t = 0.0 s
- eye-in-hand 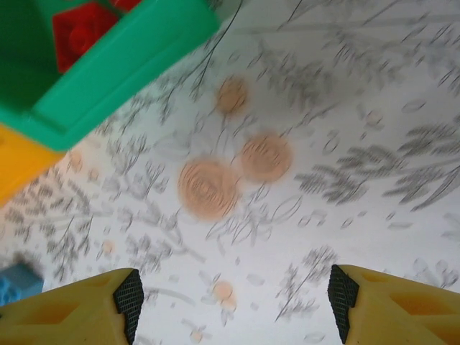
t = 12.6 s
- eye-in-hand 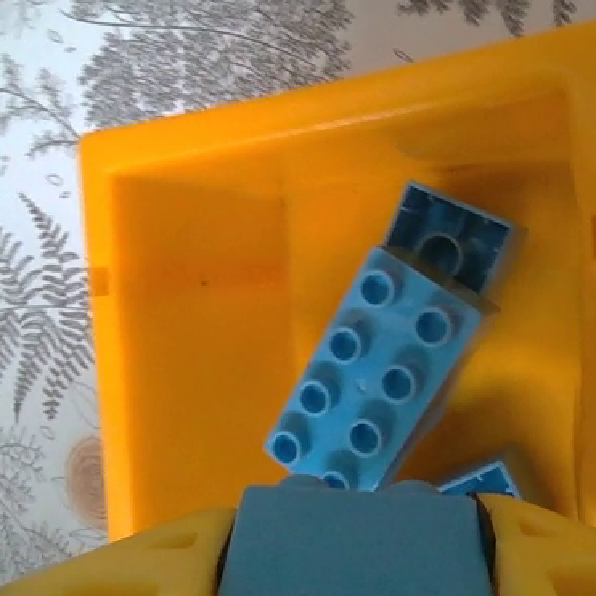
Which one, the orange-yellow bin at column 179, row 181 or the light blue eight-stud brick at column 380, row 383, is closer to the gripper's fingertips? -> The light blue eight-stud brick.
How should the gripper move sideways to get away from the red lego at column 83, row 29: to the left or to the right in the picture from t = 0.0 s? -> Right.
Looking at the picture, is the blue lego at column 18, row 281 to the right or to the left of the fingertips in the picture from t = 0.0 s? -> Left.
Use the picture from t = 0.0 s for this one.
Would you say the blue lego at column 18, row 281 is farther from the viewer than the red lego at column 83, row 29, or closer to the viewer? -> Farther.
